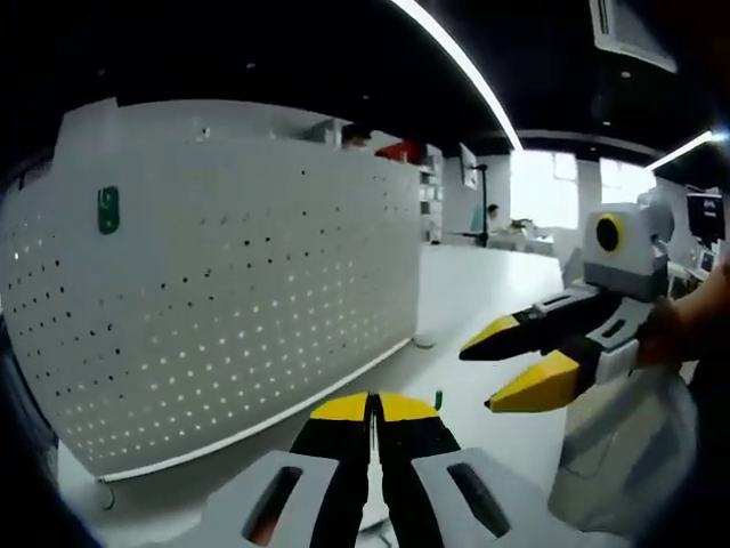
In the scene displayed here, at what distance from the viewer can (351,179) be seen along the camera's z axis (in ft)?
1.083

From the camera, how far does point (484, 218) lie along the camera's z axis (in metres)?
1.917

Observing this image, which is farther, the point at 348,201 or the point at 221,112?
the point at 221,112

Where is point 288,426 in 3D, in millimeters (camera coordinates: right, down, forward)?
(-117, 212, 290)

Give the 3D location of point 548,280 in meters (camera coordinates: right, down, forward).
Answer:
(0.833, 0.005, 0.906)

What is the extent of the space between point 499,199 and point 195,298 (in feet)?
17.713

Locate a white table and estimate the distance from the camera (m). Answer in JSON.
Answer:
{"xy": [491, 297], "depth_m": 0.755}

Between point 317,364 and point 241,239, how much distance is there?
0.698 ft

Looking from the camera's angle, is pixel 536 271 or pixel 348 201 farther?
pixel 536 271

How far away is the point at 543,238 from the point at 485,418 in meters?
3.493

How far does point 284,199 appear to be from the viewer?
26.2cm

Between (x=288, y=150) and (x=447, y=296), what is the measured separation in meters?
0.681

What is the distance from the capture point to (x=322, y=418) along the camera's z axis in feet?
0.256

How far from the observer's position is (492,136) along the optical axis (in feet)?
12.702

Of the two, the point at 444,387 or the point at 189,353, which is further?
the point at 444,387

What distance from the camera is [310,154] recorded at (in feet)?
0.894

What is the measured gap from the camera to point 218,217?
0.209 metres

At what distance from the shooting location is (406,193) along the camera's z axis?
43.1 cm
